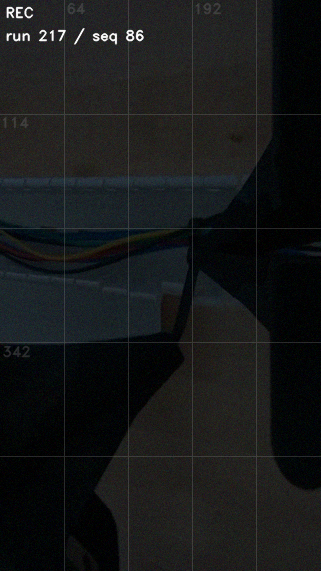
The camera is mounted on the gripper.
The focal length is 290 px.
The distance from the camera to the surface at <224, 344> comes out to 173 mm.
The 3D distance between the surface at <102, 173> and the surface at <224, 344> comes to 127 mm.
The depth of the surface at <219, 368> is 176 mm.
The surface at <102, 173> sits 178 mm from the camera.
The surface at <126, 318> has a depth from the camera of 184 mm.
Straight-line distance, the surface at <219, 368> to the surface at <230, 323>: 29 mm.
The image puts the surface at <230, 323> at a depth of 169 mm.
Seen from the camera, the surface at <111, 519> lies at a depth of 148 mm.
